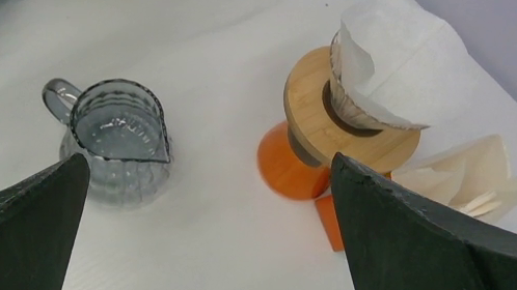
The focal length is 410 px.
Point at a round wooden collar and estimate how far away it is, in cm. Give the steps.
Position in the image: (320, 133)
Edges: (291, 73), (393, 169)
Size in pixels = sqrt((393 - 291)^2 + (169 - 73)^2) = 140 px
Physical size: about 11.1 cm
Depth = focal length * physical size / size in pixels = 410 * 11.1 / 140 = 32.5 cm
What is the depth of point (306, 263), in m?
0.41
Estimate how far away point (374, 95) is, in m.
0.26
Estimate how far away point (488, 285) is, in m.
0.07
